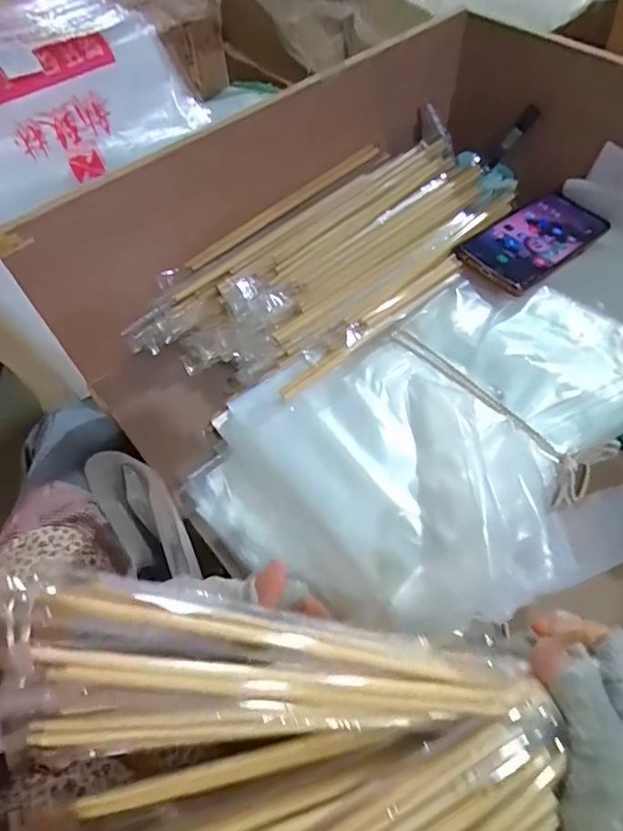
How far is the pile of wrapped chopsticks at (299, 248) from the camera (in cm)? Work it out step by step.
Opposite edges: (186, 373), (498, 176)
Real span: about 36.3 cm
Span in the image = sqrt((498 - 186)^2 + (373 - 176)^2) = 369 px
Focal length: about 530 px
Depth = focal length * real span / span in the image = 530 * 36.3 / 369 = 52.1 cm
